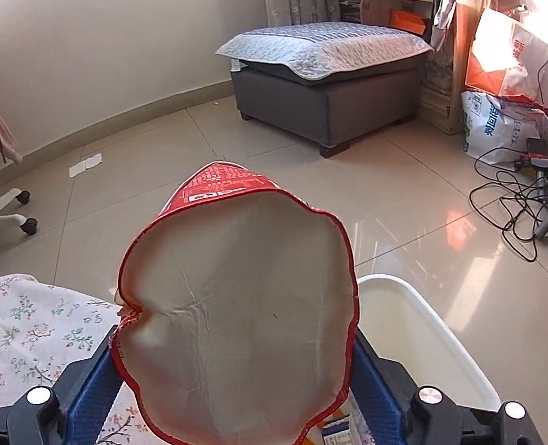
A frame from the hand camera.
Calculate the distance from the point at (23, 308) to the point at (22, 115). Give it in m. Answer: Approximately 1.481 meters.
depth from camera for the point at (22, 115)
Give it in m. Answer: Maybe 1.257 meters.
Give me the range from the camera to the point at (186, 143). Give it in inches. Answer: Maybe 49.5 inches.
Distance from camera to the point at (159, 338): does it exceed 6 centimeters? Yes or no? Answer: yes
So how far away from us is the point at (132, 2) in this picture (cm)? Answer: About 120.4 centimeters from the camera.
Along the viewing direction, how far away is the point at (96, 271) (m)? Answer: Roughly 0.753 meters.
